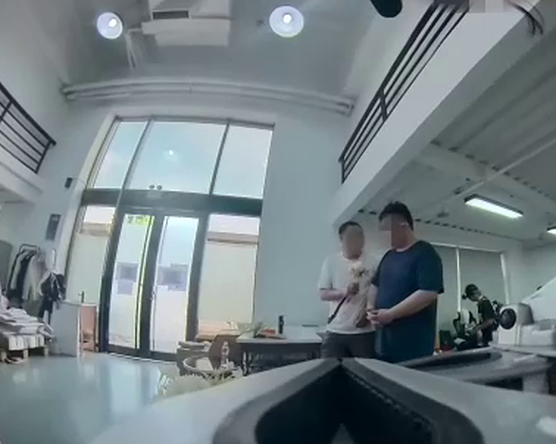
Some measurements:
Point [352, 175] lies at roughly 2.77m from the camera.
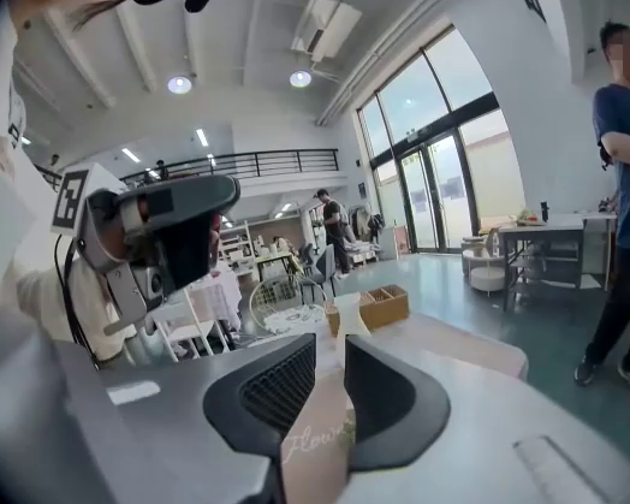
Point [415, 197] lies at roughly 3.61m from the camera.
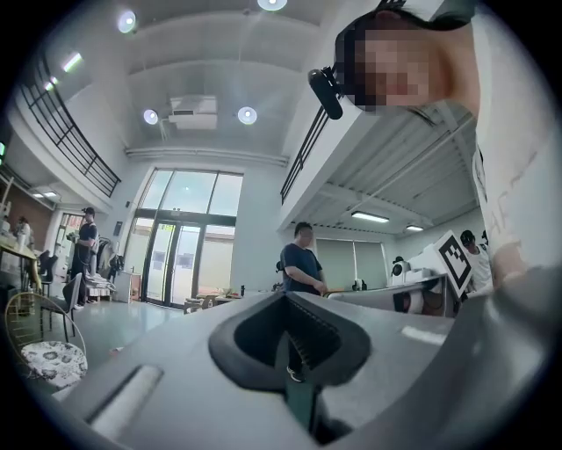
Point [235, 108] lies at roughly 2.93m from the camera.
